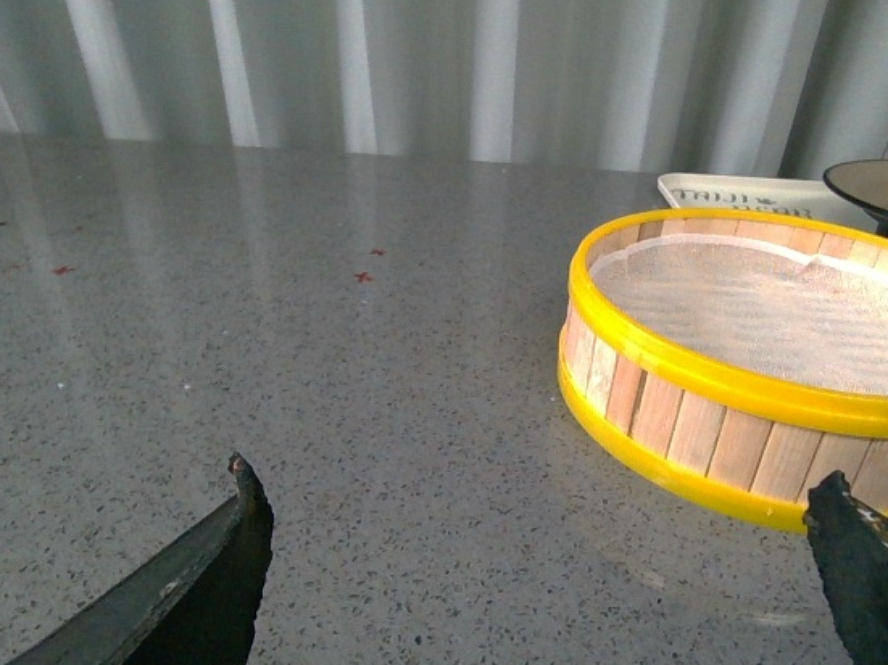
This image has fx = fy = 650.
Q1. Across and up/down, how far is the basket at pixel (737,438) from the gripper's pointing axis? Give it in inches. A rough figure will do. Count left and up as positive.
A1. [-4, -3]

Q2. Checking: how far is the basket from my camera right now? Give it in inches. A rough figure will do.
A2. 10

